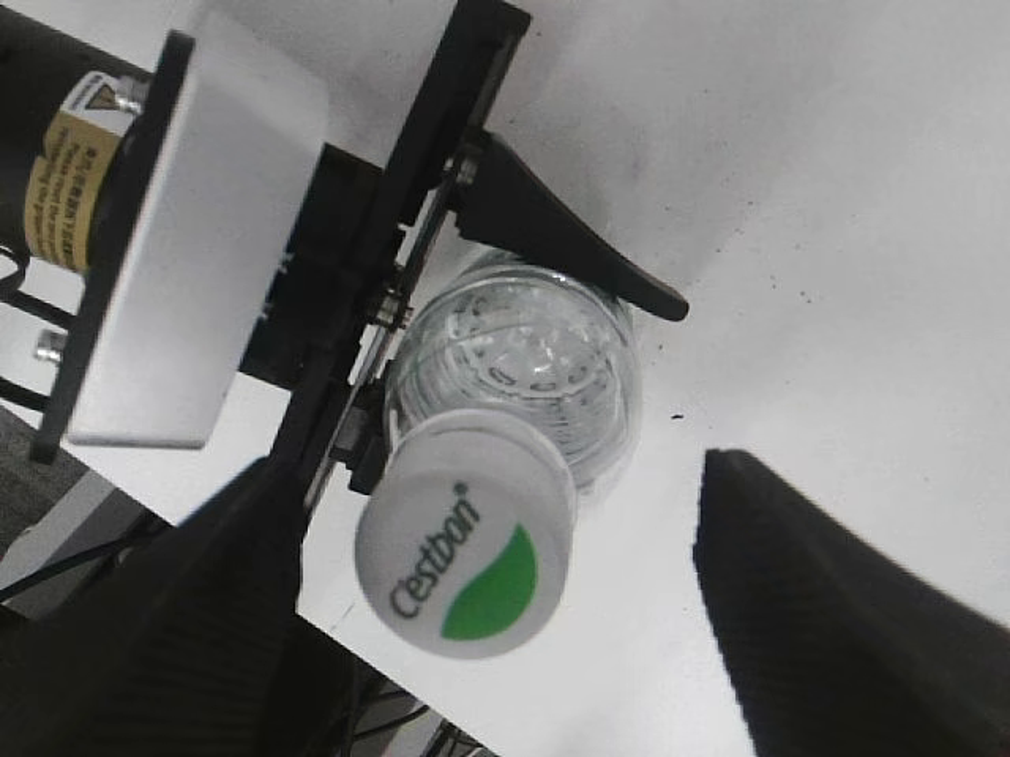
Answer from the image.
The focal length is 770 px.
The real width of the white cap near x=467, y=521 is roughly 3.0 cm.
